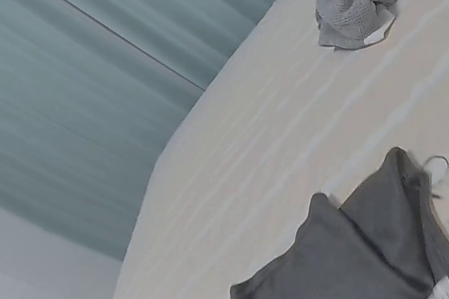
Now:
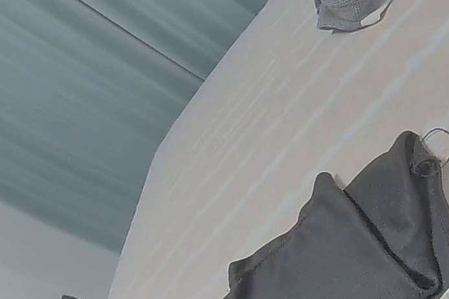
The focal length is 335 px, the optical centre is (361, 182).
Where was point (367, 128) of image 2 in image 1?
[372, 157]
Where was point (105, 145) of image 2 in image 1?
[106, 154]
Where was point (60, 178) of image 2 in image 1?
[61, 187]
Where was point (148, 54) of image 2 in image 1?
[149, 63]
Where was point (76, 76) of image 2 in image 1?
[76, 84]
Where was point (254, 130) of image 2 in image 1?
[255, 149]
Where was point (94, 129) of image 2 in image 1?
[95, 137]
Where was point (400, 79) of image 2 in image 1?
[406, 105]
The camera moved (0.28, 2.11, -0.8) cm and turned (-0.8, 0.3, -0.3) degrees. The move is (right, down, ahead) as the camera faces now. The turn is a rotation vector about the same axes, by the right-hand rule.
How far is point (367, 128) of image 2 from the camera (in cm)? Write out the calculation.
Match in image 1: (372, 157)
Lens distortion: small
Without the rotation = (372, 157) rotated by (0.8, -0.3, 0.3) degrees = (370, 152)
Shift in y = 152 - 128 = 24 px
Pixels from centre = 152 - 182 = -30 px
Depth = (focal length · move down - pixels from centre · move ahead) / shift = (335 · 2.11 - (-30) · (-0.8)) / 24 = (706.85 - 24) / 24 = 682.85 / 24 = 28.5 cm
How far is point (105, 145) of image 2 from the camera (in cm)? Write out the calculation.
Match in image 1: (106, 154)
Lens distortion: too large to triangulate
Depth ≈ 165.0 cm
